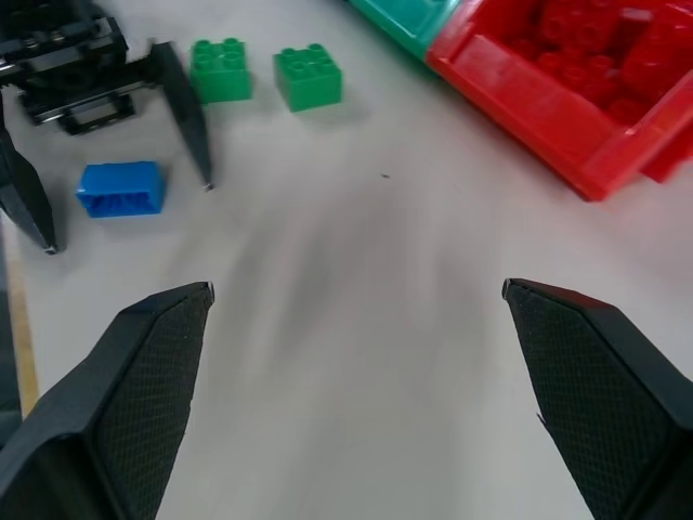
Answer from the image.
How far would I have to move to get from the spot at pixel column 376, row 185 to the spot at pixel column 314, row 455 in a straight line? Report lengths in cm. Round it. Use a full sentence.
A straight line from the spot at pixel column 376, row 185 to the spot at pixel column 314, row 455 would be 13 centimeters long.
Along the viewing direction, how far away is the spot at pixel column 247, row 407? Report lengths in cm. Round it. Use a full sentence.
Seen from the camera, the spot at pixel column 247, row 407 lies at a depth of 15 centimeters.
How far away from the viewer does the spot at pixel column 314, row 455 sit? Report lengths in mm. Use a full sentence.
In this image, the depth of the spot at pixel column 314, row 455 is roughly 147 millimeters.
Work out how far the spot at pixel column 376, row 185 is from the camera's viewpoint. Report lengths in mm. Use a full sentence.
The distance from the camera to the spot at pixel column 376, row 185 is 216 millimeters.
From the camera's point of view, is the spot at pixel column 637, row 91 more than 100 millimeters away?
Yes
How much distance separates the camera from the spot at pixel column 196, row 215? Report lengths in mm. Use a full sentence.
The spot at pixel column 196, row 215 appears at a camera distance of 199 millimeters.
